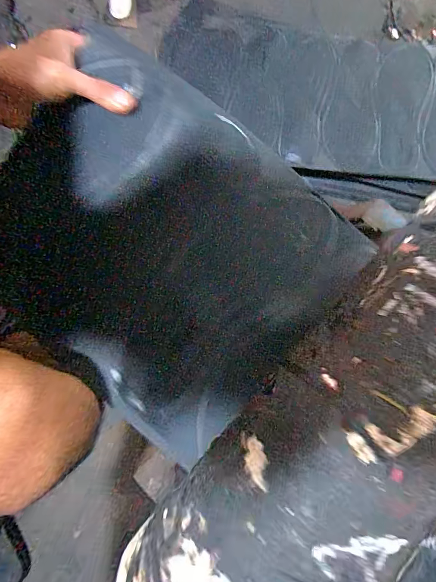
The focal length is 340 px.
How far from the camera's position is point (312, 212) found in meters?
0.304

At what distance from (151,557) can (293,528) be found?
3.31 inches

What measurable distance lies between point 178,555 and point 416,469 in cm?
13.1

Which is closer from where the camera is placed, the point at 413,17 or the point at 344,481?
the point at 344,481

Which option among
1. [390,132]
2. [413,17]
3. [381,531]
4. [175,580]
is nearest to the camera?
[381,531]

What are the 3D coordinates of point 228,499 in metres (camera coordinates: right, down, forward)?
(0.010, 0.108, 0.195)

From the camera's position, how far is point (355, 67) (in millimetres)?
591

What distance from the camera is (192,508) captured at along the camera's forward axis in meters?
0.209

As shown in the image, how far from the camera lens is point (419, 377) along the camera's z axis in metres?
0.169

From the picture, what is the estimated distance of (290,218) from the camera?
0.313 metres

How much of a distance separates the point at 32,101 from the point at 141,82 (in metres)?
0.095

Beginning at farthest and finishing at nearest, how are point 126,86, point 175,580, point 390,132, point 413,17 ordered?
1. point 413,17
2. point 390,132
3. point 126,86
4. point 175,580

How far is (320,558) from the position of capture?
0.167 metres

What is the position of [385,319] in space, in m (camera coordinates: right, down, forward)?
(0.101, 0.015, 0.190)

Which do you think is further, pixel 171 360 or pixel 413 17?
pixel 413 17

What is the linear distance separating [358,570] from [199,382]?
182mm

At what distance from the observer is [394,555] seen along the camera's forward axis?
166mm

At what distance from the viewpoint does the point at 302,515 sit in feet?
0.566

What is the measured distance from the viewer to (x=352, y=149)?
670 millimetres

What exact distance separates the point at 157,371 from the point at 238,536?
0.171m

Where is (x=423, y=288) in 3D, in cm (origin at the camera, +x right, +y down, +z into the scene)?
(12.3, -0.4, 18.4)

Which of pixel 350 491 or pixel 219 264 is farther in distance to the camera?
pixel 219 264

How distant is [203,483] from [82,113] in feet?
1.009
